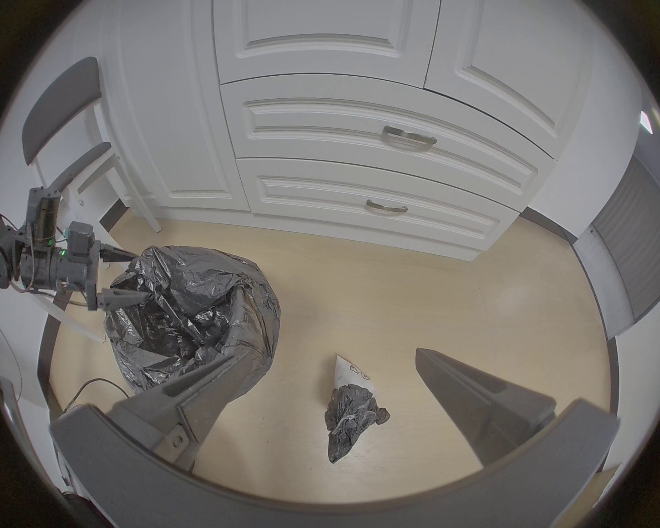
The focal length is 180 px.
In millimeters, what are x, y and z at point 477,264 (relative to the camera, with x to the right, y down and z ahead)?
(569, -1, 564)

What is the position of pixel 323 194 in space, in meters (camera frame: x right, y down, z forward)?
(-0.016, -0.182, 0.441)

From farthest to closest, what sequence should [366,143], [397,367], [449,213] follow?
[449,213] > [397,367] > [366,143]

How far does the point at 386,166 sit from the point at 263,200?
34.6cm

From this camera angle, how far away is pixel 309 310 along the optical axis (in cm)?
44.5

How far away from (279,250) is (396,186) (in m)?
0.383

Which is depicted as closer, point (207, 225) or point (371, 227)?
point (371, 227)

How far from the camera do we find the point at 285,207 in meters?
0.494

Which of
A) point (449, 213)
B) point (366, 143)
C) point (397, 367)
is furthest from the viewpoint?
point (449, 213)

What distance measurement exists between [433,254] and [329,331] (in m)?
0.440

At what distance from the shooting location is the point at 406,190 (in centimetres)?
39.3

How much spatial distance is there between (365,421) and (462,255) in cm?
59.3

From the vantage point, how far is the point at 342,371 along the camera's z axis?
1.074ft

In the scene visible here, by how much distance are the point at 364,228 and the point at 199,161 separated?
52.6cm

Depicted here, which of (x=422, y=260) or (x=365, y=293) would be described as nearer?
(x=365, y=293)

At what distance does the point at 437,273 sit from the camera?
52.9 centimetres

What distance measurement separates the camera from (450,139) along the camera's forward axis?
270mm

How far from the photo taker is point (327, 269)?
1.704 ft

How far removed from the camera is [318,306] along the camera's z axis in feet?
1.491

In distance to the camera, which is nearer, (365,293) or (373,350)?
(373,350)

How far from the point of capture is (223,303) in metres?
0.219

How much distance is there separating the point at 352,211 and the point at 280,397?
1.603 ft

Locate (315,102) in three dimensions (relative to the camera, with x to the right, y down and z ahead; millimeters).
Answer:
(-27, -307, 265)
